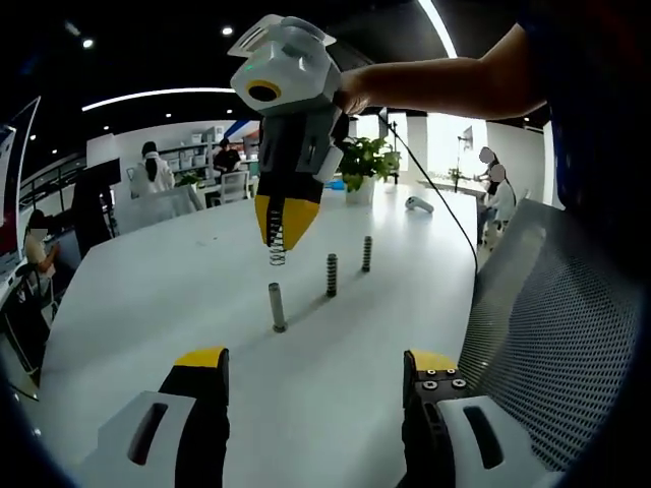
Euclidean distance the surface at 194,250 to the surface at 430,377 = 0.552 meters
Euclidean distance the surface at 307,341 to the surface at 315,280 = 0.132 meters
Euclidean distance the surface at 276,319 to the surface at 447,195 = 1.590 meters
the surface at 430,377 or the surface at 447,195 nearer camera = The surface at 430,377
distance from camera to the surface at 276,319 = 0.224 meters
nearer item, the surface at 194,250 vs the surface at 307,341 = The surface at 307,341
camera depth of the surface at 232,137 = 4.669 meters
